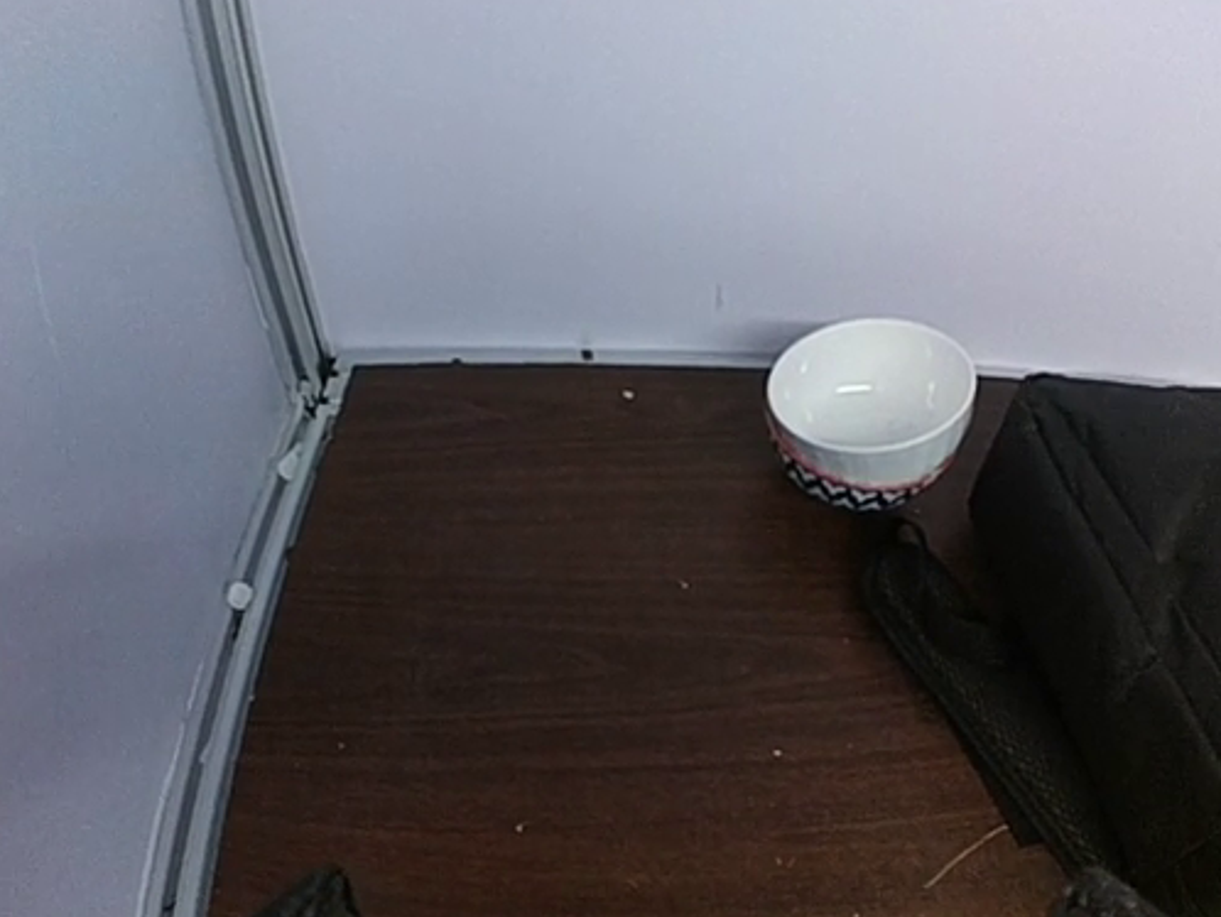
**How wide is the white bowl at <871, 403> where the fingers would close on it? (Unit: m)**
approx. 0.113 m

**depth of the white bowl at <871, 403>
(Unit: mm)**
approx. 469 mm

